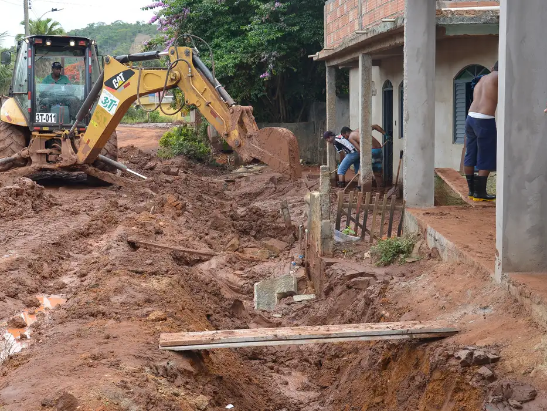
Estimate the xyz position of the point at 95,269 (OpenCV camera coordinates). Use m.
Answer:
(-2.10, 0.75, 8.00)

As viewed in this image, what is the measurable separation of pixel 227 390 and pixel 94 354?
3.57 ft

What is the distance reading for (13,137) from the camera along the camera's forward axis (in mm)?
14626

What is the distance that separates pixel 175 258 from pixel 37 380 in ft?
15.4

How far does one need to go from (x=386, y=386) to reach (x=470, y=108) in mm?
4519

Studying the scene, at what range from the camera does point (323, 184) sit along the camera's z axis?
830 cm

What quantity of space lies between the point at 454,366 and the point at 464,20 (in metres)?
7.10

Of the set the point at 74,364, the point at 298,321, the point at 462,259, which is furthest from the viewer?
the point at 298,321

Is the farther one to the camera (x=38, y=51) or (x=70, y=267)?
(x=38, y=51)

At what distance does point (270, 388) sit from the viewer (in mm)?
6063

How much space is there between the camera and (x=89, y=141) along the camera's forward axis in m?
13.4

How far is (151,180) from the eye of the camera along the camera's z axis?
14.8 metres

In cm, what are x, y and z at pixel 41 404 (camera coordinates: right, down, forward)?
(-138, 118, 404)

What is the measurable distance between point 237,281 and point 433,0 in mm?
4498

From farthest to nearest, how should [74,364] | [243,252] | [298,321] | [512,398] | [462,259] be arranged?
[243,252] → [298,321] → [462,259] → [74,364] → [512,398]

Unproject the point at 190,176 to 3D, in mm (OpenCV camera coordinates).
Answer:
(-2131, -743, 17325)

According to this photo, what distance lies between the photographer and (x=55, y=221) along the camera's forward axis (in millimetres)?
11036

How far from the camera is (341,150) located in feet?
51.7

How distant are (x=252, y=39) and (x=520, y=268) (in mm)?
16635

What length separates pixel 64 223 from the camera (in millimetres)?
10816

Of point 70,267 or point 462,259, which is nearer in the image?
point 462,259

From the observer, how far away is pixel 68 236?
32.1 feet

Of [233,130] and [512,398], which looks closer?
[512,398]
